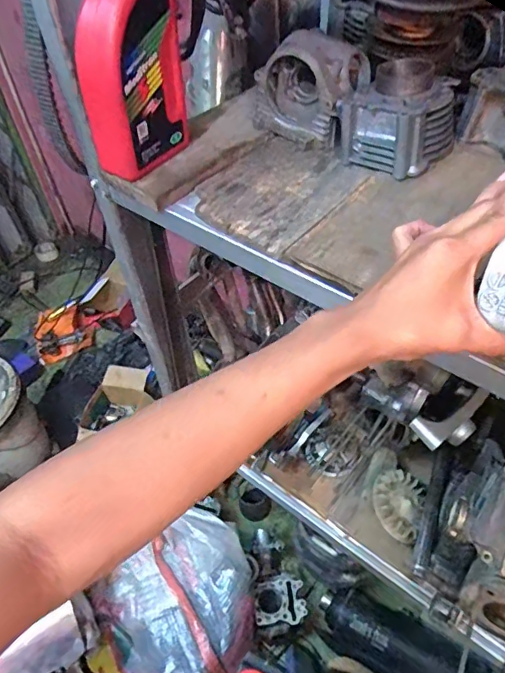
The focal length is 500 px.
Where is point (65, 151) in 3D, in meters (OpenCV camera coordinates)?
(-0.226, -0.224, 0.604)

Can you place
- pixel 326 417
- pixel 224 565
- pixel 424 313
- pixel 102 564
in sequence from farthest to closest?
pixel 224 565 → pixel 326 417 → pixel 424 313 → pixel 102 564

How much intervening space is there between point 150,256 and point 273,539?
2.835 ft

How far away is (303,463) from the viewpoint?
96.5 centimetres

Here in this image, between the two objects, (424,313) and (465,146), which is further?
(465,146)

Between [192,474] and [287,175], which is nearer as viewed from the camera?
[192,474]

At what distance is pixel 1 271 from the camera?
6.528 feet

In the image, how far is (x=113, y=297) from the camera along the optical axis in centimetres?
182.7

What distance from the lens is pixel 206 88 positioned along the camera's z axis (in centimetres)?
85.6

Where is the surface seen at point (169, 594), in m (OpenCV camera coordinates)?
(-0.184, 0.575, 1.113)

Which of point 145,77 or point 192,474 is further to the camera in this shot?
point 145,77

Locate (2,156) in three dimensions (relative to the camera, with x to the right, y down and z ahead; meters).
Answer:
(-0.891, -0.643, 1.783)

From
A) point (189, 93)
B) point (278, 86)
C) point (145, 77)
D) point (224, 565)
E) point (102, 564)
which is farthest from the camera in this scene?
point (224, 565)

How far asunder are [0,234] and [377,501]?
1804 mm

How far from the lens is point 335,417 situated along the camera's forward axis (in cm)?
104.1

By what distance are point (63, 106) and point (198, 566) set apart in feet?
3.20

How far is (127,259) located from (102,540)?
506 millimetres

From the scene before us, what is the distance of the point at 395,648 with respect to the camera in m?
1.10

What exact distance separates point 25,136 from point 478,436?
5.715 feet

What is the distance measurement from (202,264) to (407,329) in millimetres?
615

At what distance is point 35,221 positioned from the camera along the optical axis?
2.03 meters

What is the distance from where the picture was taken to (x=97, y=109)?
1.721 ft

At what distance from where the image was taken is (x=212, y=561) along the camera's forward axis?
1135 millimetres
